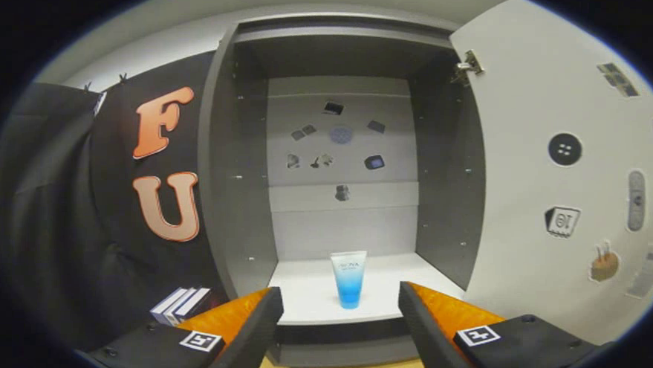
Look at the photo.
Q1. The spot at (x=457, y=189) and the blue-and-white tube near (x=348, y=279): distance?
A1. Straight line: 26.8 cm.

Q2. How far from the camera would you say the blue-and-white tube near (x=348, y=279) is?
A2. The camera is 34.5 cm from the blue-and-white tube near (x=348, y=279).

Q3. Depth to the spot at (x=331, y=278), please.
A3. It's about 48.1 cm away.

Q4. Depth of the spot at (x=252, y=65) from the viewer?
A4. Depth: 42.6 cm.

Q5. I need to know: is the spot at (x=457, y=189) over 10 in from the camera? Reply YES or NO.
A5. YES

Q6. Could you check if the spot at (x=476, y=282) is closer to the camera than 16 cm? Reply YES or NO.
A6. NO

